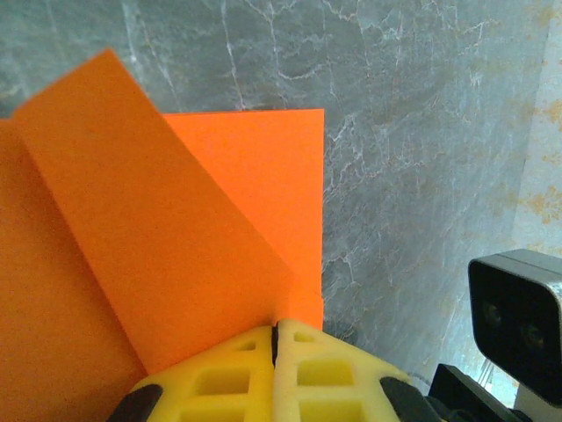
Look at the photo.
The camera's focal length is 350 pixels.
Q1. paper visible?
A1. yes

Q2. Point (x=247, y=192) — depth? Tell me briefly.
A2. Close to 7.9 cm.

